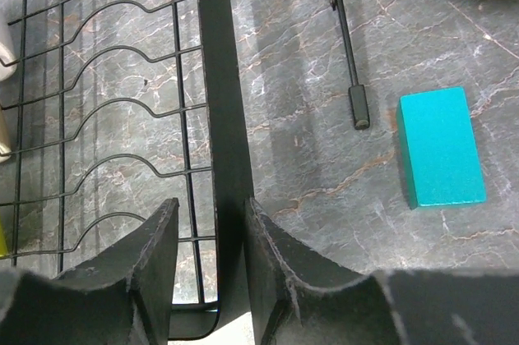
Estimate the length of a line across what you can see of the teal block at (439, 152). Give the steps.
True span ~ 4.9 cm
Edge pixels: (429, 92), (448, 206)
Span in pixels = sqrt((448 - 429)**2 + (206 - 92)**2) = 116 px
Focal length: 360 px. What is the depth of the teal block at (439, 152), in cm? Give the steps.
Distance from the camera = focal length * true span / span in pixels = 360 * 4.9 / 116 = 15.2 cm
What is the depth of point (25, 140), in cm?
27.6
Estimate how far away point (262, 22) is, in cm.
21.9
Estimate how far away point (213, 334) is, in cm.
19.2
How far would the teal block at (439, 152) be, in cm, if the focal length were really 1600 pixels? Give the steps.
Distance from the camera = focal length * true span / span in pixels = 1600 * 4.9 / 116 = 67.6 cm
